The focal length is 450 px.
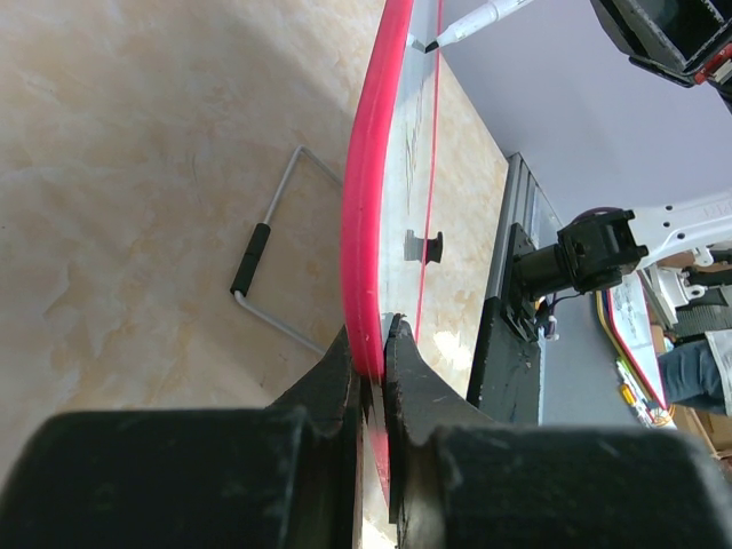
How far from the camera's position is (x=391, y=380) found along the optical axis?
9.8 cm

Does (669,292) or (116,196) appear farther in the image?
(669,292)

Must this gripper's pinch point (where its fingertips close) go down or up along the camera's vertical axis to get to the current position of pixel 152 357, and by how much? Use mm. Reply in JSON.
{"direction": "down", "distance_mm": 22}

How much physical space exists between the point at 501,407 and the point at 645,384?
23.08 inches

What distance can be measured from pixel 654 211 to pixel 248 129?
1.467ft

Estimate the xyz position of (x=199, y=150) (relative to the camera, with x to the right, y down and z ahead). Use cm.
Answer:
(-10.8, -7.8, 27.7)

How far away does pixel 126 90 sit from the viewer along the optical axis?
0.825ft

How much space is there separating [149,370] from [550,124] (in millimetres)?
747

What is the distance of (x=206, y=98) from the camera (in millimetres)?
293

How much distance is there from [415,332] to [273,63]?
251 millimetres

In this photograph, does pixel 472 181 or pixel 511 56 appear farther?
pixel 511 56

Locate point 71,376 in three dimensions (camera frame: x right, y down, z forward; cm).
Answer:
(-13.0, 4.4, 19.2)

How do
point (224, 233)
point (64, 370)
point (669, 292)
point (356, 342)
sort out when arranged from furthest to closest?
point (669, 292) → point (224, 233) → point (64, 370) → point (356, 342)

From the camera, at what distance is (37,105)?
0.699 feet

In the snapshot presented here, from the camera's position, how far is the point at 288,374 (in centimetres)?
27.9

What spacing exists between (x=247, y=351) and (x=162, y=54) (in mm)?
193

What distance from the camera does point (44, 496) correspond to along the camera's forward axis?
0.03 m

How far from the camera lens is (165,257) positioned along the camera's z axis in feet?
0.79

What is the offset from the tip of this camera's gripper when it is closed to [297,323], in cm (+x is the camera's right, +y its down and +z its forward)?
(-5.0, 1.2, 14.7)

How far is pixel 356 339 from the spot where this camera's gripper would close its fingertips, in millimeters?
53

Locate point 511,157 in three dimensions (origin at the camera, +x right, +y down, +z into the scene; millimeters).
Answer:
(255, -215, 810)

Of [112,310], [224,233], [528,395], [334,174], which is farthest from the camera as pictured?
[528,395]

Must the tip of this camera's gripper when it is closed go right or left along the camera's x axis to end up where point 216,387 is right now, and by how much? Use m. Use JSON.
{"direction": "left", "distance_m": 0.085}

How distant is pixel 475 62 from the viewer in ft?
2.40

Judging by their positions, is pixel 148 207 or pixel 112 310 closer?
pixel 112 310

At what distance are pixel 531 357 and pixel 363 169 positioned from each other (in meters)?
0.53

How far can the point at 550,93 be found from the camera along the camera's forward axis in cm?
72.8
